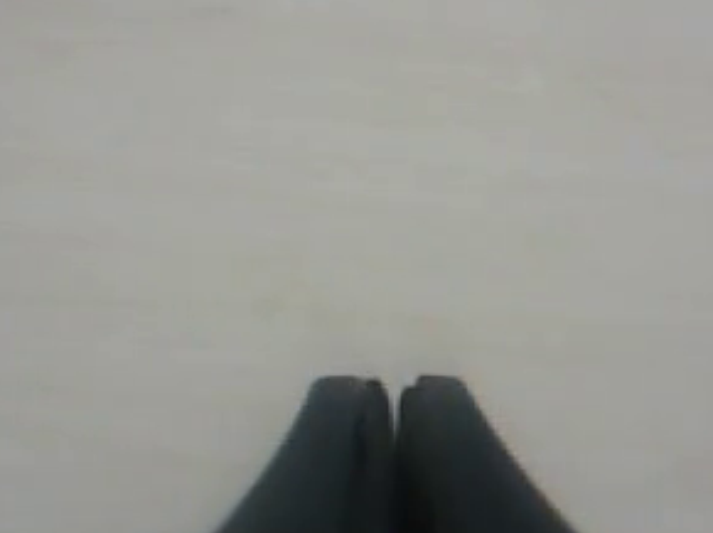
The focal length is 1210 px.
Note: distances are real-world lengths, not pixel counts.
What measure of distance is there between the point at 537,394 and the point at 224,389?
0.322 feet

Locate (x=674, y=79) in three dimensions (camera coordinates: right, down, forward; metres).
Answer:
(0.151, -0.088, 0.563)

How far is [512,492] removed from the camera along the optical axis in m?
0.09

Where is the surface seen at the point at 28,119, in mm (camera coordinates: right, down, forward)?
(-126, -57, 468)

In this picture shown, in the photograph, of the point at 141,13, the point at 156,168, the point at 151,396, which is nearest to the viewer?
the point at 151,396

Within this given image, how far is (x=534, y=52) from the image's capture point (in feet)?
1.86

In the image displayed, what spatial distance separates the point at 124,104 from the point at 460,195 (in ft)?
0.46

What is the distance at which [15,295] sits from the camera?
1.283 ft

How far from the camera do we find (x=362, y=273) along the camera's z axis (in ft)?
1.38

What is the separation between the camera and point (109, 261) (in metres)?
0.41

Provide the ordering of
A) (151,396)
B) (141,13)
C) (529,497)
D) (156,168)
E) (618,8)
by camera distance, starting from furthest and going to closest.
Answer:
(618,8) > (141,13) > (156,168) > (151,396) > (529,497)

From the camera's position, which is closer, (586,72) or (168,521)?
(168,521)

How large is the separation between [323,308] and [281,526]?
318 millimetres

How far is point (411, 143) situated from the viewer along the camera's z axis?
19.28 inches

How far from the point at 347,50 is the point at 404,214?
12.4 cm

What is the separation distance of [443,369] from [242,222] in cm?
9.7

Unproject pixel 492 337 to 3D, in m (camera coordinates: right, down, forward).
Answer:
(0.046, 0.024, 0.403)

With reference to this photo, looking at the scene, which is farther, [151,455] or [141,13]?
[141,13]

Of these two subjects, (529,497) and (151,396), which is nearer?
(529,497)

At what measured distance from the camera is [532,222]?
458 millimetres

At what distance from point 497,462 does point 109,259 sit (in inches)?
12.88

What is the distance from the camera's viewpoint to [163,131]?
47.4 cm

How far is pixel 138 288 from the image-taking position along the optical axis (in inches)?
15.79
